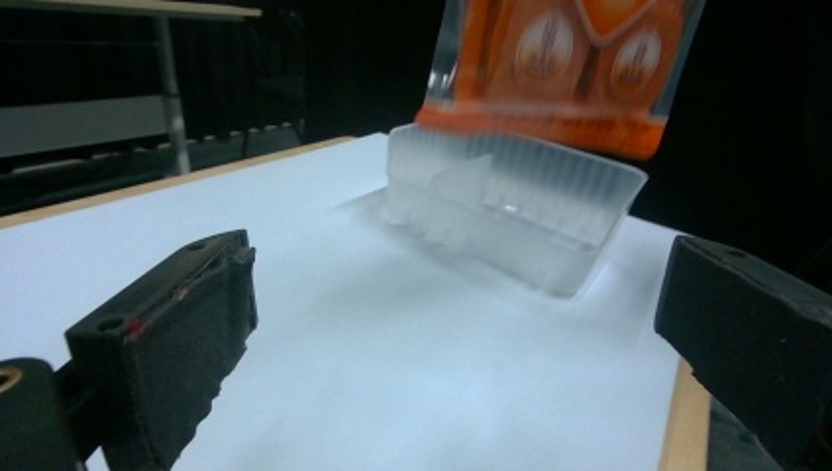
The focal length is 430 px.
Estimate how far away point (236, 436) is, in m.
0.23
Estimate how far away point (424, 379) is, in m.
0.28
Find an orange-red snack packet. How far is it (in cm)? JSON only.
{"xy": [556, 71], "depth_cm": 29.8}
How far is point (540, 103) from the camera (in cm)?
30.6
